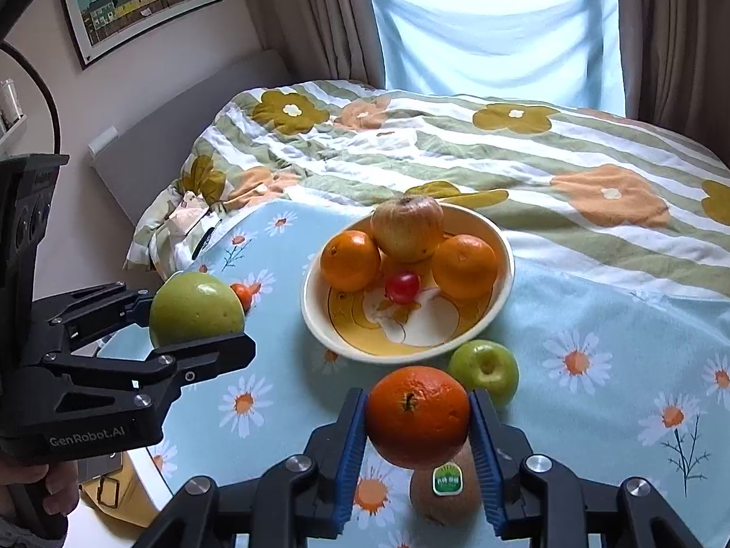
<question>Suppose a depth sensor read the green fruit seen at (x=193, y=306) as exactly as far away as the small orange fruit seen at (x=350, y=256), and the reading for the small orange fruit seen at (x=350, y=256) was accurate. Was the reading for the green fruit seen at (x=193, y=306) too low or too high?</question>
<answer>Too high.</answer>
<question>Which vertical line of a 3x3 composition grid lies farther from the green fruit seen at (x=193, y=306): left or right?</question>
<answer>Right.</answer>
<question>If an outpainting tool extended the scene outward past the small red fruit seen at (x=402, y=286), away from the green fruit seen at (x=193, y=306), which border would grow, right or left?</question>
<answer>Right.</answer>
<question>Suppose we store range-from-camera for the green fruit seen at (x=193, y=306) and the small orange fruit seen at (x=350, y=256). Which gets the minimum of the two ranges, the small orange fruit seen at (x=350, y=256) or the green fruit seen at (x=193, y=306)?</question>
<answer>The green fruit.</answer>
